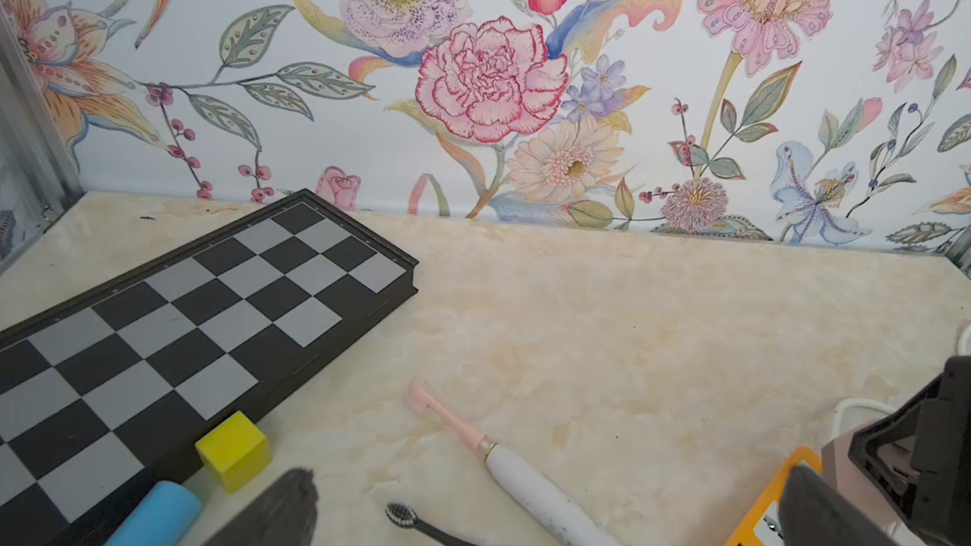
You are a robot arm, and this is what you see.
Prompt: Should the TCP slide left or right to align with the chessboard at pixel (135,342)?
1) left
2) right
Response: 1

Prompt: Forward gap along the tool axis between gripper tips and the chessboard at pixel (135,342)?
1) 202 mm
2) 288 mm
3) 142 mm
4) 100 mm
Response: 1

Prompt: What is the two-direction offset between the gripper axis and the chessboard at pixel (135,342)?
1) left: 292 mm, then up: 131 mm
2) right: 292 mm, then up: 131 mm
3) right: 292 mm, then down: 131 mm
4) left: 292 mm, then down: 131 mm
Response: 4

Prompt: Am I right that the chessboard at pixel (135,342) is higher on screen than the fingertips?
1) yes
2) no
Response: 1

